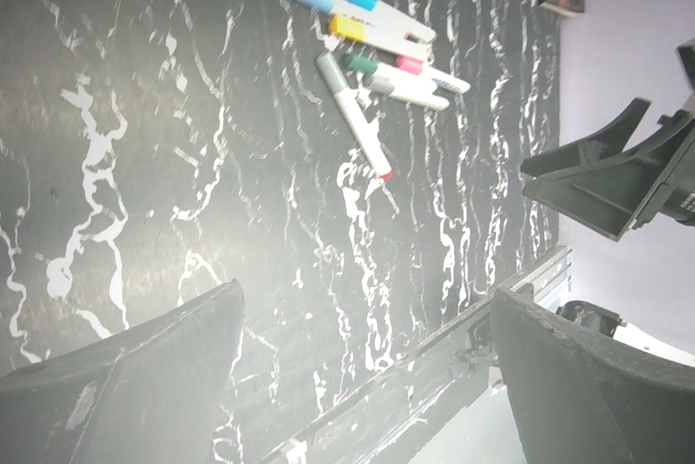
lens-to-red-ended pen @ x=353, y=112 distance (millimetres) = 352
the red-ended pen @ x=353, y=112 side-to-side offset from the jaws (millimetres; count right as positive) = -12
